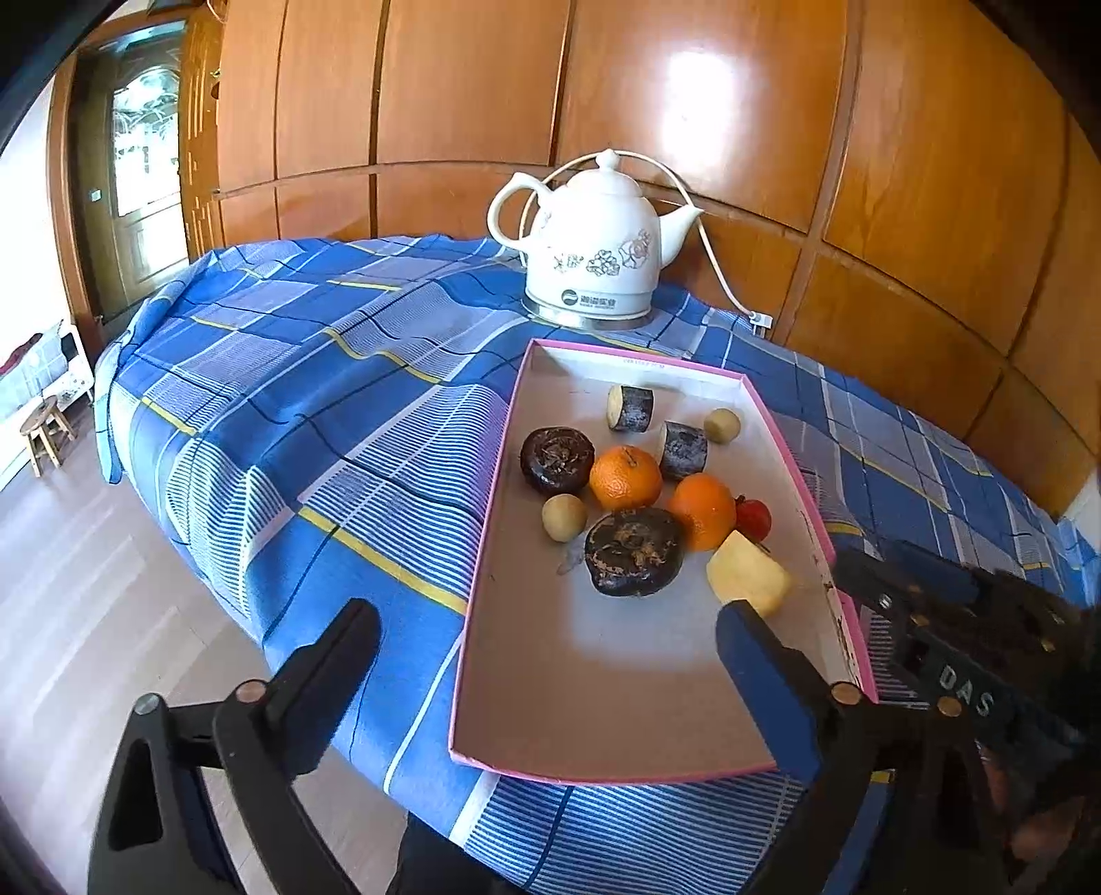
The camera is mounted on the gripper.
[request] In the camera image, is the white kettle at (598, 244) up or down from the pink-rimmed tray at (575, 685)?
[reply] Up
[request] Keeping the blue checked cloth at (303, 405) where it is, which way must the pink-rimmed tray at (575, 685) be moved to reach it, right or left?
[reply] Left
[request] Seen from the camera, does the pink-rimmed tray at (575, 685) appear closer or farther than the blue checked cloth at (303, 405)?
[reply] Closer
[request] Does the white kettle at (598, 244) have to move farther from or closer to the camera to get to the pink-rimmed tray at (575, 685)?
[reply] Closer
